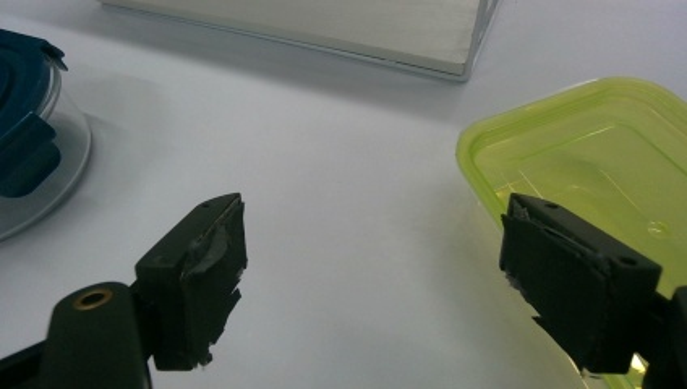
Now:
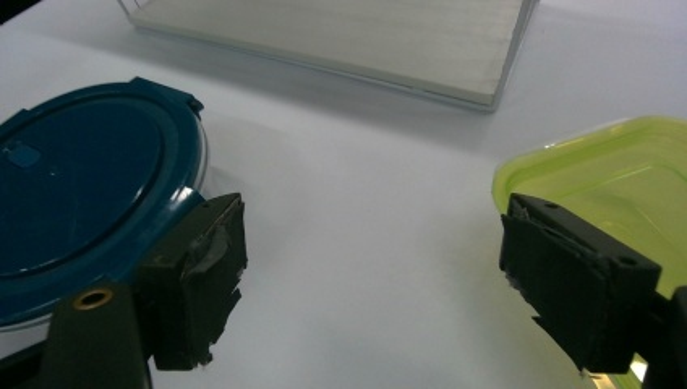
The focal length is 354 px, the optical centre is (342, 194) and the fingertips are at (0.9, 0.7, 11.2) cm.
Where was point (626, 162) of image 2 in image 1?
[588, 124]
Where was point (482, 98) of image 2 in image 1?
[453, 67]
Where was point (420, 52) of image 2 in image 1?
[392, 24]
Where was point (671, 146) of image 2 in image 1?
[632, 107]
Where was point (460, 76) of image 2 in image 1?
[432, 47]
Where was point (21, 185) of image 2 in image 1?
out of view
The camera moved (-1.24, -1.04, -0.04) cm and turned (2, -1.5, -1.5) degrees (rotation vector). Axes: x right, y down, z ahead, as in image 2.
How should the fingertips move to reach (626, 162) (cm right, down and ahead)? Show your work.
In image 1: (588, 124)
Lens distortion: small
Without the rotation = (588, 124) rotated by (-2, 1.5, 1.5) degrees = (602, 142)
Shift in x = 602 - 626 = -24 px
Pixels from centre = 602 - 342 = 260 px
Depth = (focal length * move right - pixels from centre * move ahead) / shift = (354 * (-1.24) - 260 * (-0.04)) / (-24) = (-438.96 - (-10.4)) / (-24) = -428.56 / (-24) = 17.9 cm
Right of the camera = (x - centre x) * depth / focal length = (626 - 342) * 17.9 / 354 = 14.4 cm
Down from the camera = (y - centre y) * depth / focal length = (162 - 194) * 17.9 / 354 = -1.6 cm
From the fingertips = (right, down, depth) - fingertips = (14.4, -1.6, 17.9) - (0.9, 0.7, 11.2) = (13.5, -2.3, 6.7) cm
Between the fingers? no
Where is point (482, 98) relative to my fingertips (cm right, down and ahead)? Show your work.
In image 1: (453, 67)
Lens distortion: small
Without the rotation = (453, 67) rotated by (-2, 1.5, 1.5) degrees = (465, 83)
Shift in x = 465 - 482 = -17 px
Pixels from centre = 465 - 342 = 123 px
Depth = (focal length * move right - pixels from centre * move ahead) / shift = (354 * (-1.24) - 123 * (-0.04)) / (-17) = (-438.96 - (-4.92)) / (-17) = -434.04 / (-17) = 25.5 cm
Right of the camera = (x - centre x) * depth / focal length = (482 - 342) * 25.5 / 354 = 10.1 cm
Down from the camera = (y - centre y) * depth / focal length = (98 - 194) * 25.5 / 354 = -6.9 cm
From the fingertips = (right, down, depth) - fingertips = (10.1, -6.9, 25.5) - (0.9, 0.7, 11.2) = (9.2, -7.6, 14.3) cm
Between the fingers? no
